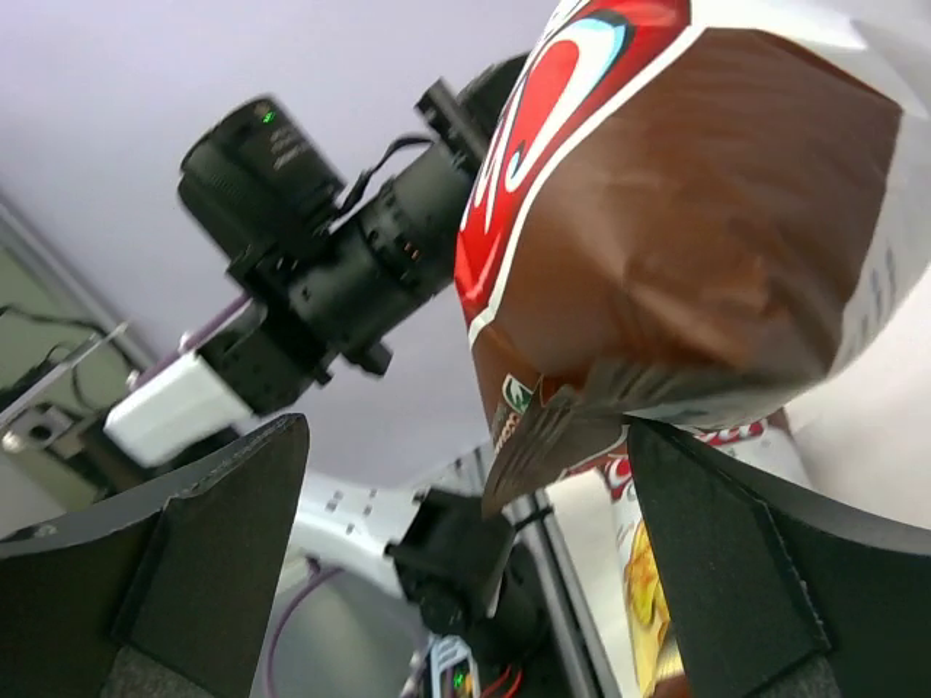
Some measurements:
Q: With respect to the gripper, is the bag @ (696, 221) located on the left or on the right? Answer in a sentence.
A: Relative to my fingers, the bag @ (696, 221) is on my right.
